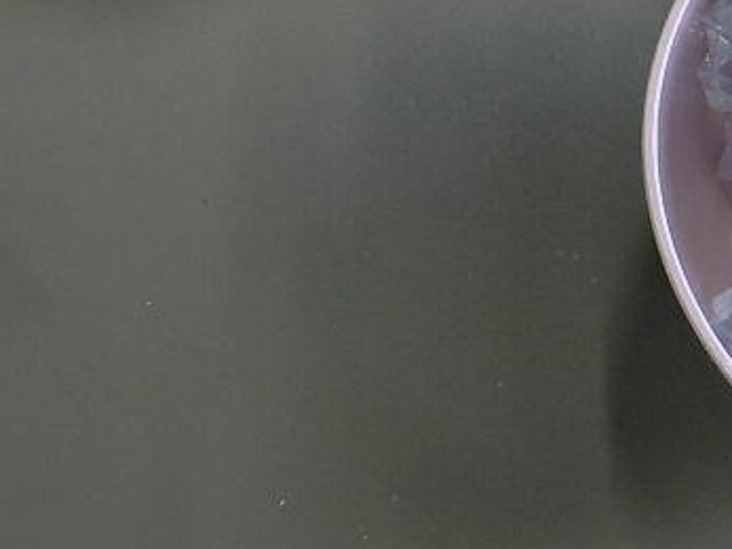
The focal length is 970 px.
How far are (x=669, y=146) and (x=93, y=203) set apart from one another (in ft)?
0.72

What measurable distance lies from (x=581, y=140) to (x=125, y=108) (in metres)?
0.18

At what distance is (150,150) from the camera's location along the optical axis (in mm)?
381

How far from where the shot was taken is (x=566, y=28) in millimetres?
362

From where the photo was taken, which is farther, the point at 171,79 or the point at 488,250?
the point at 171,79

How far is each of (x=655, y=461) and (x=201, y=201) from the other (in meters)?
0.19

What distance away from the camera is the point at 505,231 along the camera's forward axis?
0.35 meters

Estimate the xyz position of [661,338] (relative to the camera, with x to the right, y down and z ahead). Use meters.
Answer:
(0.102, 0.022, 0.342)

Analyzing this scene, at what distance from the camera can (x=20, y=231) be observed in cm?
38.4

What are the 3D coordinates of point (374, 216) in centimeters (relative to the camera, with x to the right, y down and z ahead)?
(0.3, -2.2, 36.3)

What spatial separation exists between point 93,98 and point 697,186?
0.23 m

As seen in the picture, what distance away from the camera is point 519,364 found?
1.142 feet

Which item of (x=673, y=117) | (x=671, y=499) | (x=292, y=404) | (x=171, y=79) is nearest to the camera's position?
(x=673, y=117)

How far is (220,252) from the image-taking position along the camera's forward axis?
37.0 cm

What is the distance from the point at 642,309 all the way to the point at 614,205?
3.8 centimetres

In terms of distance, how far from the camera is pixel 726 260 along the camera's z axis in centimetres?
32.1

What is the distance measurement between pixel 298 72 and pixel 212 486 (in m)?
0.16

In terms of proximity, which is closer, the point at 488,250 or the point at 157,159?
the point at 488,250

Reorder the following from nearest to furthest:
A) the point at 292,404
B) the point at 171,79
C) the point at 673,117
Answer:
the point at 673,117
the point at 292,404
the point at 171,79

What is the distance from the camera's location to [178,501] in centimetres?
35.9

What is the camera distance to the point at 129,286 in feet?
1.23

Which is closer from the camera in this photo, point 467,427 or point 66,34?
point 467,427

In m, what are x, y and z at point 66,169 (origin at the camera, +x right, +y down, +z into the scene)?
(-0.119, -0.042, 0.385)
